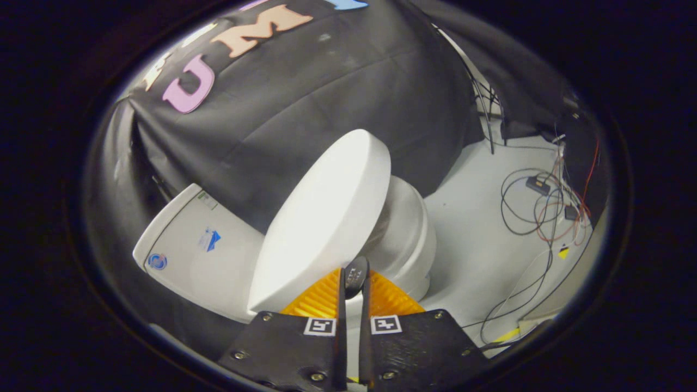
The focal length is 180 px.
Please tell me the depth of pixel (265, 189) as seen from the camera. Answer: about 65.0 cm
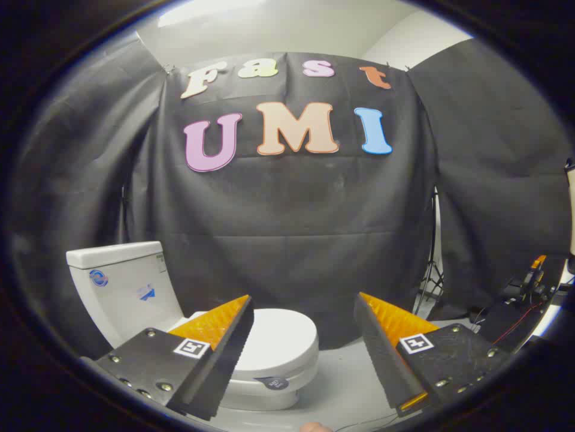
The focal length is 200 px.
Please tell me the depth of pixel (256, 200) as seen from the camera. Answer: about 77.3 cm
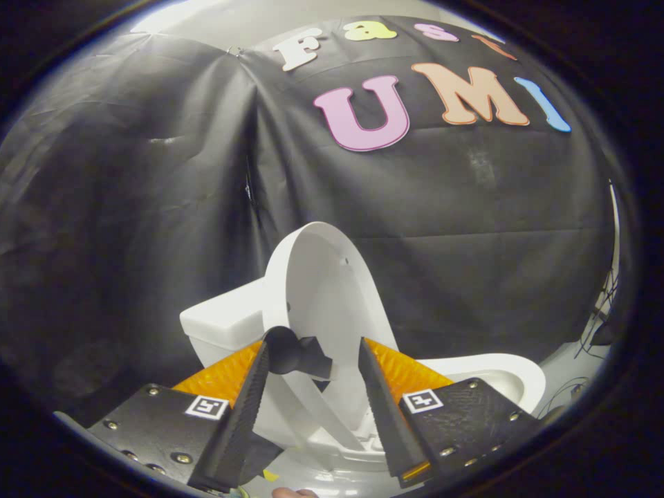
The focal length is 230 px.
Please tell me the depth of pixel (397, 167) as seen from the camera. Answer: about 62.2 cm
